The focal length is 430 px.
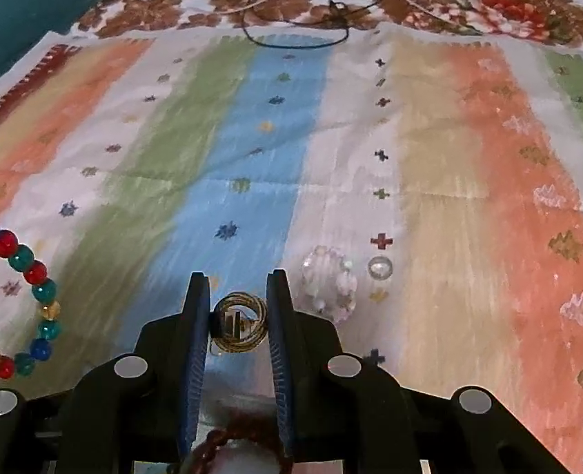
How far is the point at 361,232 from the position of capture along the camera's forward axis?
38.1 cm

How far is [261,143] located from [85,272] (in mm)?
245

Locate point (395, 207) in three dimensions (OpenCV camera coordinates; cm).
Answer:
(10.0, -2.7, 39.8)

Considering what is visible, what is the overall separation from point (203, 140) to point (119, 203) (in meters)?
0.133

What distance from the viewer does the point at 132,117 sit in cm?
54.3

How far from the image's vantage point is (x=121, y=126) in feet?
1.741

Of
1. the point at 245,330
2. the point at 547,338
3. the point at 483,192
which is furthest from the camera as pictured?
the point at 483,192

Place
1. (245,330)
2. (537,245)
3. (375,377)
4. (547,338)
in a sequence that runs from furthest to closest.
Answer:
(537,245), (547,338), (245,330), (375,377)

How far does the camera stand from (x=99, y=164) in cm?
47.5

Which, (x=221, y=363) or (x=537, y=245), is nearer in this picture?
(x=221, y=363)

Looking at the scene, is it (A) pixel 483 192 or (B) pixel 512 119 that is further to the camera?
(B) pixel 512 119

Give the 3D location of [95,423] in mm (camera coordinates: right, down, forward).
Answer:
(-33, 33, 63)

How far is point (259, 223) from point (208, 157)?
124 millimetres

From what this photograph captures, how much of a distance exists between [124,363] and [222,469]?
0.686ft

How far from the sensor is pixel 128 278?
35.9cm

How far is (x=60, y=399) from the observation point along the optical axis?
0.072m

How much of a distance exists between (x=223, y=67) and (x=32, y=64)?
45.0 centimetres

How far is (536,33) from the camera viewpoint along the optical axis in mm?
653

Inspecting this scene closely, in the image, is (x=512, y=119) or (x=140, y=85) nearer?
(x=512, y=119)

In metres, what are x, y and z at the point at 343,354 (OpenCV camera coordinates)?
(0.012, 0.026, 0.092)

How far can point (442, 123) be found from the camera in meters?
0.486

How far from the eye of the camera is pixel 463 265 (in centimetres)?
34.8

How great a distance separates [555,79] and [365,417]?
0.694 m
